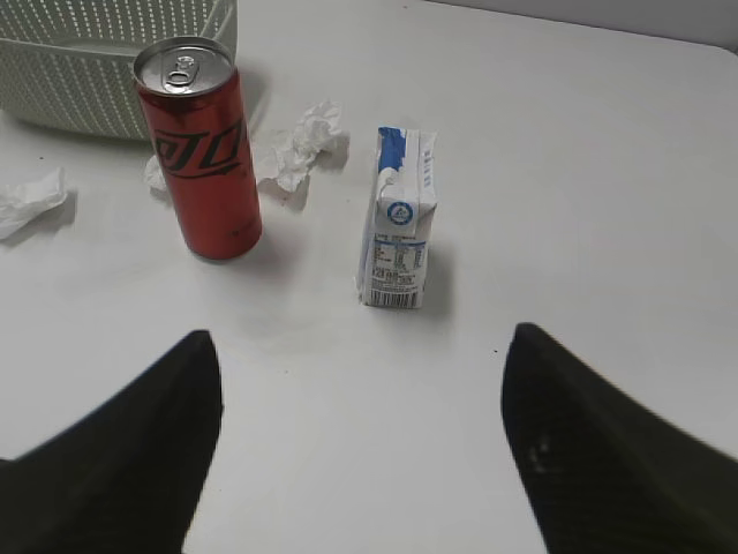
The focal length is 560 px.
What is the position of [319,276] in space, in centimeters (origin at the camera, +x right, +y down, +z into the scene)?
(-3.6, 1.4, 39.2)

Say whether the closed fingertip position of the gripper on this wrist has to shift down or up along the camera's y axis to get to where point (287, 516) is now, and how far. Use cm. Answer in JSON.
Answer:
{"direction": "down", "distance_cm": 11.0}

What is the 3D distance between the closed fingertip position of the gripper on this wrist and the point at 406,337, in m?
0.25

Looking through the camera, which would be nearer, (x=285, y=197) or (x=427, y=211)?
(x=427, y=211)

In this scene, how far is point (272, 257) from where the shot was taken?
399mm

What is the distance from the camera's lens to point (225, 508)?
296mm

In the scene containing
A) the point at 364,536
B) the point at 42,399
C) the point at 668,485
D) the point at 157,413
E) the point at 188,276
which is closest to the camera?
the point at 668,485

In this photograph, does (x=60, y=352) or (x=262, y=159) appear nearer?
(x=60, y=352)

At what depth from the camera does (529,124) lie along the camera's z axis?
20.08 inches

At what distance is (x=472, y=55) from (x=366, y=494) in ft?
1.44

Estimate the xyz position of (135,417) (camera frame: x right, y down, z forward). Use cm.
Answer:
(-3.5, 2.4, 8.4)

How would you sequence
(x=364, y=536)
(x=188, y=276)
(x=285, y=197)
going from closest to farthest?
1. (x=364, y=536)
2. (x=188, y=276)
3. (x=285, y=197)

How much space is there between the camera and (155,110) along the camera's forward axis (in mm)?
300

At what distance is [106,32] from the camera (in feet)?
1.77

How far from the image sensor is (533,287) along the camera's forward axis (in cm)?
39.6

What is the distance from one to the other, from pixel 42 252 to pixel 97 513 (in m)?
0.38

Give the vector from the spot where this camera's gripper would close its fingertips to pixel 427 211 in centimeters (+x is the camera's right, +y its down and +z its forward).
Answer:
(3.1, -4.9, 18.6)

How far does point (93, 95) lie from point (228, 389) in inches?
9.21

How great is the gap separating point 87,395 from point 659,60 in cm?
59.7

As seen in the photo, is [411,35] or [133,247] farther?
[411,35]

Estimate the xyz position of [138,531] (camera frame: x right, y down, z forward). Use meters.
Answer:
(-0.033, 0.039, 0.081)

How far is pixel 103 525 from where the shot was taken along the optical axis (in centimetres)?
6.9

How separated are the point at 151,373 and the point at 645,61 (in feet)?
2.03

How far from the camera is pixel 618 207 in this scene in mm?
449

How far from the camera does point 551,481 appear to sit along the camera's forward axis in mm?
98

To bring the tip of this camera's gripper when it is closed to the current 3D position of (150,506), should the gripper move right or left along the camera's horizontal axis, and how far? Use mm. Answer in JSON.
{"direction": "left", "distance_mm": 32}

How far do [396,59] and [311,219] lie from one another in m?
0.23
